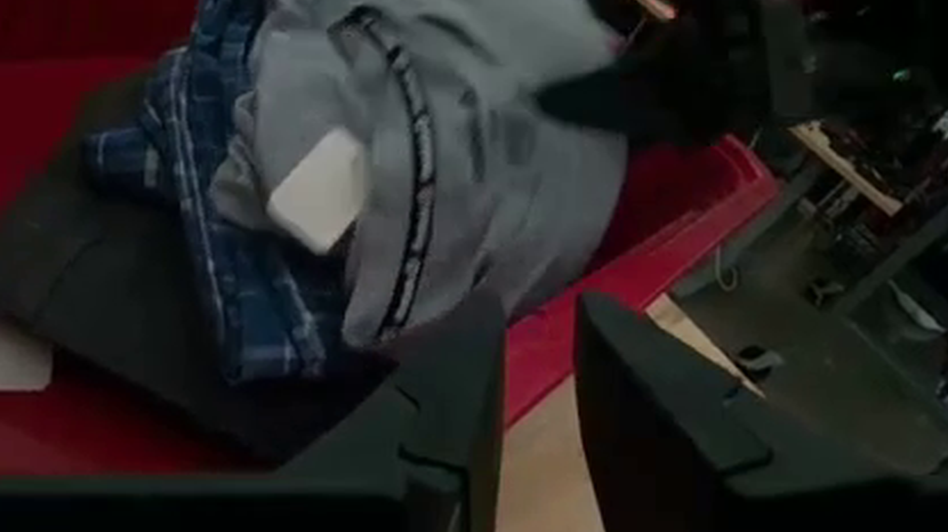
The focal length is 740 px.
### How far left/right must the TCP travel to sit in line with the blue-and-white plaid garment at pixel (272, 293)? Use millimetres. Digits only. Count right as positive.
-106

### Could you tell me how far to the left or right the dark charcoal garment at pixel (74, 268) is from the fingers? Use millimetres. Digits only. Count right as positive.
-200

### How far does the blue-and-white plaid garment at pixel (272, 293) lie from the point of view of this shot? Use millimetres. Digits only.
341

### how far in front of the tool tip is the grey garment at pixel (501, 240), along the approach
Use millimetres. Digits only.
220

